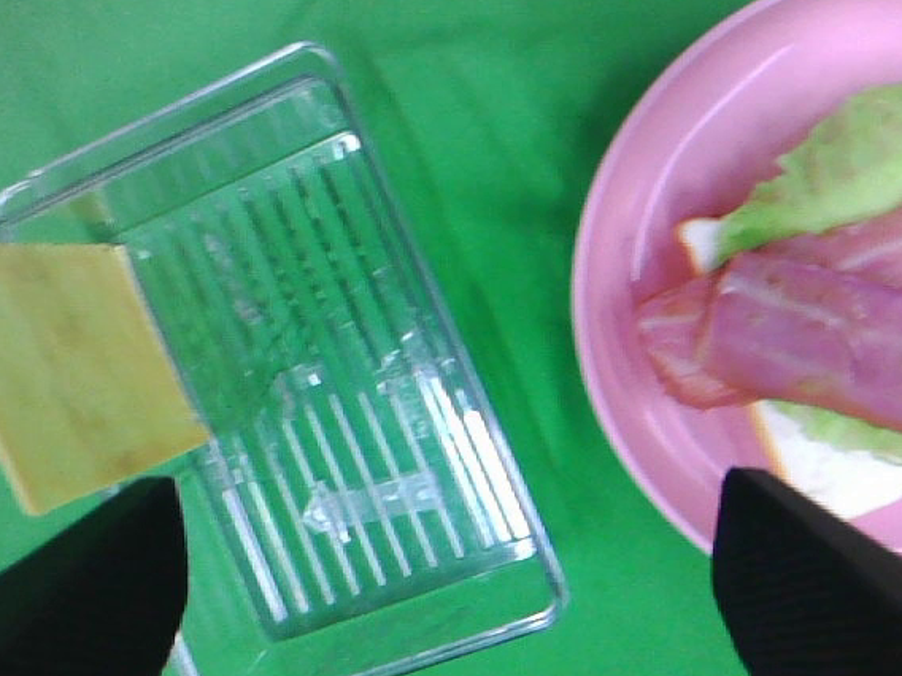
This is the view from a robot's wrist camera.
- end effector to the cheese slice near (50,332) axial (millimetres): 149
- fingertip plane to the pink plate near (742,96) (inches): 6.6
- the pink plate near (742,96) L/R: right
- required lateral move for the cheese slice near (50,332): left
